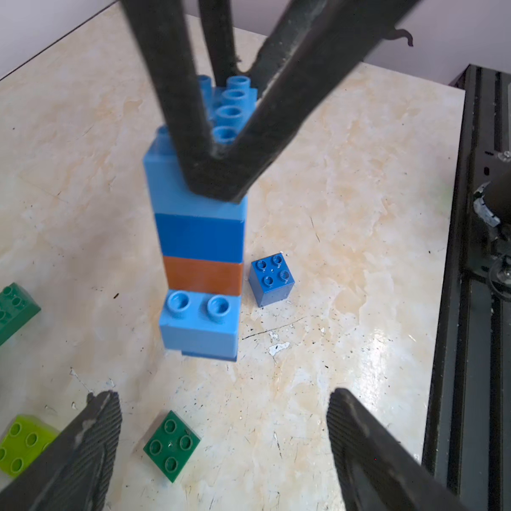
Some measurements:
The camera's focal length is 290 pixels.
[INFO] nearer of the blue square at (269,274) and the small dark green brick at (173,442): The small dark green brick
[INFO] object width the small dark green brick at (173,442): 0.031 metres
